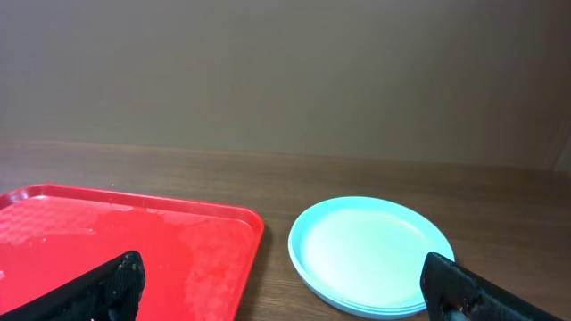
What's the 3D distance the spot at [170, 208] to the spot at [127, 239]?
=> 0.074m.
Okay, the spot at [137, 98] versus the spot at [483, 55]: which one's closer to the camera?
=> The spot at [483, 55].
which is deeper the spot at [289, 186] or the spot at [170, 208]
=> The spot at [289, 186].
Could you estimate how far the spot at [127, 239] is from the camera?
=> 0.374m.
Is the spot at [181, 156] less than 0.4m from the camera? Yes or no?
=> No.
